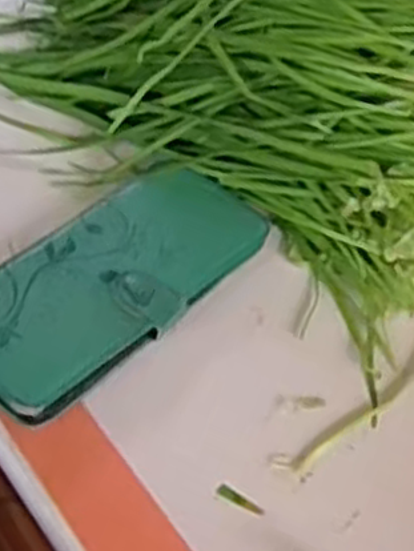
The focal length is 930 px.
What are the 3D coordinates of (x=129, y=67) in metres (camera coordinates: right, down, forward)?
(-0.042, -0.115, 0.513)

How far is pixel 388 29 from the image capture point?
1.407ft

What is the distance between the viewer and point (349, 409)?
0.420 metres

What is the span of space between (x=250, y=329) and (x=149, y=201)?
3.39 inches

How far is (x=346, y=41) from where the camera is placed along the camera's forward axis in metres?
0.431

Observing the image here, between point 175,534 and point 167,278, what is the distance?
0.410 ft

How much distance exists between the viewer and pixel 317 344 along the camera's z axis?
442 millimetres

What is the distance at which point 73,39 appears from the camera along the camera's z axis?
0.564 metres

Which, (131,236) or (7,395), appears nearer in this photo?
(7,395)

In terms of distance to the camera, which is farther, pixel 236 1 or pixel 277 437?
pixel 236 1

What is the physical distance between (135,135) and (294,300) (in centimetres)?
13.3

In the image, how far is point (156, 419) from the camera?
41.3 centimetres

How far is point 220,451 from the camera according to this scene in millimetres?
404

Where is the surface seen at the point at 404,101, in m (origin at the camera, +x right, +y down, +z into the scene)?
(0.095, -0.084, 0.441)

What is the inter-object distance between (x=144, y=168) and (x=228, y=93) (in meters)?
0.061

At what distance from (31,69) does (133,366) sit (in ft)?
0.719

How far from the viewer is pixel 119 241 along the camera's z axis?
17.92 inches

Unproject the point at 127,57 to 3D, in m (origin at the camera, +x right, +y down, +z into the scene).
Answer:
(-0.044, -0.121, 0.515)

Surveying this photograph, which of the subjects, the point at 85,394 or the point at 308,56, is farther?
the point at 308,56

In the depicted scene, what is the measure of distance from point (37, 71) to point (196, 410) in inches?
9.59

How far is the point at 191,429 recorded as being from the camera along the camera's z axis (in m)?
0.411
